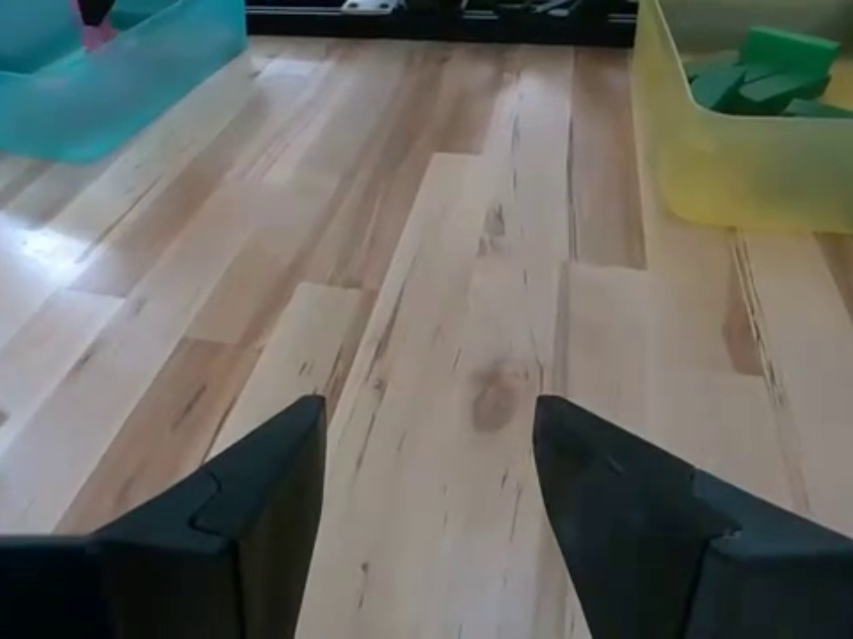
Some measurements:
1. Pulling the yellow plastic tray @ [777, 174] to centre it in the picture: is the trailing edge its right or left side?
right
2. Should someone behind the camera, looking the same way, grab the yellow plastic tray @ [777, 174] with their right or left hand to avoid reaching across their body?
right
